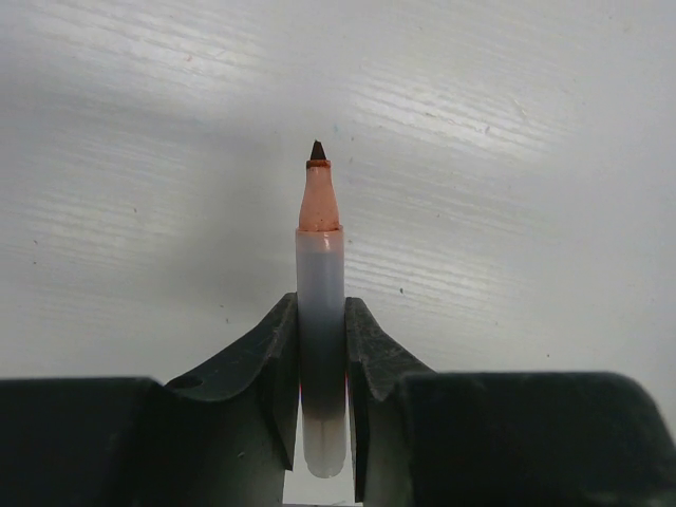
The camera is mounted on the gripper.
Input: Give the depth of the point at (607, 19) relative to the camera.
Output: 17.0 cm.
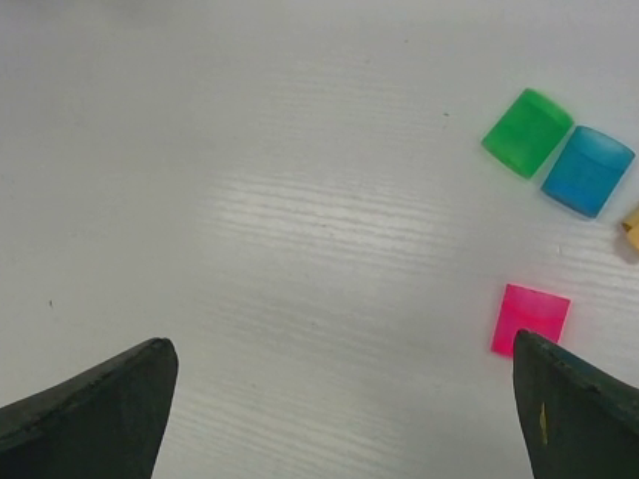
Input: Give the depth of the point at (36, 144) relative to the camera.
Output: 33.7 cm.
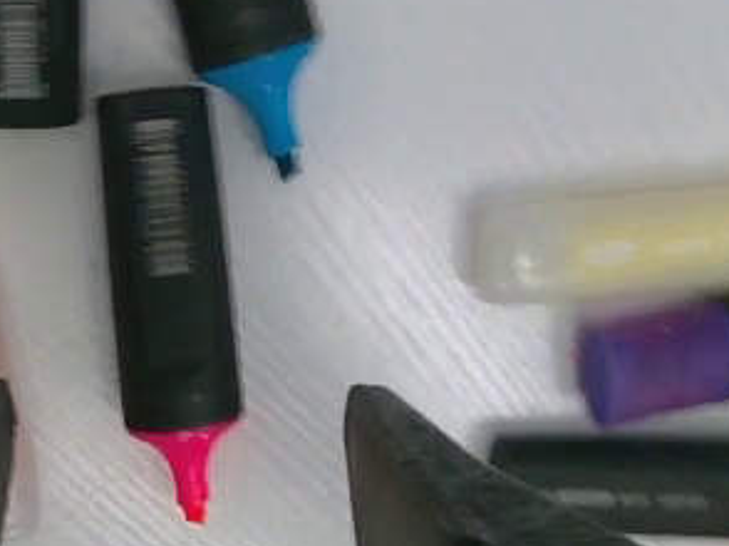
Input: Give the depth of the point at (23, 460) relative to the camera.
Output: 20.9 cm.
